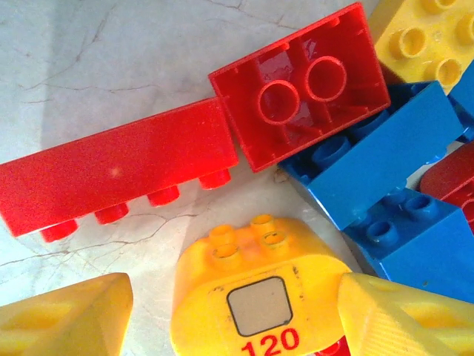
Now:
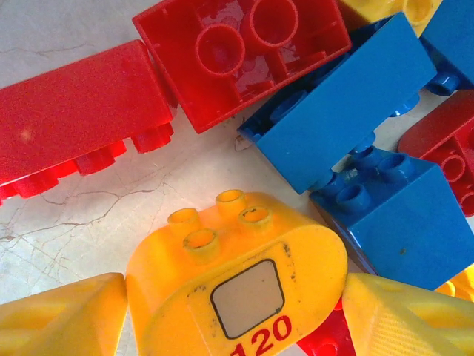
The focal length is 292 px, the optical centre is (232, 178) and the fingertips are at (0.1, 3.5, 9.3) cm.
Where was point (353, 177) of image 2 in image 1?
[380, 213]
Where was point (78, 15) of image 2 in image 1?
[147, 61]
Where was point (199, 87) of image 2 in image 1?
[258, 133]
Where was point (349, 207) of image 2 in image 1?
[378, 241]
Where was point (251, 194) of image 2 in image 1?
[280, 220]
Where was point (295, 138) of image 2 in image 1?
[341, 182]
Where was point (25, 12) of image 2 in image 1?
[103, 57]
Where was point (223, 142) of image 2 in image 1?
[264, 175]
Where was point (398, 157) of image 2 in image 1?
[423, 199]
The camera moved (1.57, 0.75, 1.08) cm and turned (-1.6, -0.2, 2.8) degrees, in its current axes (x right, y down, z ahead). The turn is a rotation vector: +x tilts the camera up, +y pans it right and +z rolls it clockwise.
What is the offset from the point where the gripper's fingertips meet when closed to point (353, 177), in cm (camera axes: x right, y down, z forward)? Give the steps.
Same point in image 1: (380, 213)
Lens distortion: small
Without the rotation = (380, 213) rotated by (1.6, 0.2, -2.8) degrees = (382, 198)
Shift in x = 382 - 353 = 29 px
Pixels from centre = 382 - 232 = 150 px
Depth = (focal length * move right - pixels from centre * move ahead) / shift = (292 * 1.57 - 150 * 1.08) / 29 = (458.44 - 162) / 29 = 296.44 / 29 = 10.2 cm
Right of the camera = (x - centre x) * depth / focal length = (353 - 232) * 10.2 / 292 = 4.2 cm
Down from the camera = (y - centre y) * depth / focal length = (177 - 178) * 10.2 / 292 = 0.0 cm
From the fingertips = (right, down, depth) - fingertips = (4.2, 0.0, 10.2) - (0.1, 3.5, 9.3) = (4.1, -3.5, 0.9) cm
If I closed now, would that point be between the fingertips? no
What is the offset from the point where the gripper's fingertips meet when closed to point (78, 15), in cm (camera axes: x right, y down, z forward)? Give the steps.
Same point in image 1: (147, 61)
Lens distortion: small
Without the rotation = (147, 61) rotated by (1.6, 0.2, -2.8) degrees = (141, 56)
Shift in x = 141 - 78 = 63 px
Pixels from centre = 141 - 232 = -91 px
Depth = (focal length * move right - pixels from centre * move ahead) / shift = (292 * 1.57 - (-91) * 1.08) / 63 = (458.44 - (-98.28)) / 63 = 556.72 / 63 = 8.8 cm
Right of the camera = (x - centre x) * depth / focal length = (78 - 232) * 8.8 / 292 = -4.6 cm
Down from the camera = (y - centre y) * depth / focal length = (15 - 178) * 8.8 / 292 = -4.9 cm
From the fingertips = (right, down, depth) - fingertips = (-4.6, -4.9, 8.8) - (0.1, 3.5, 9.3) = (-4.7, -8.4, -0.5) cm
If I closed now, would that point be between the fingertips? no
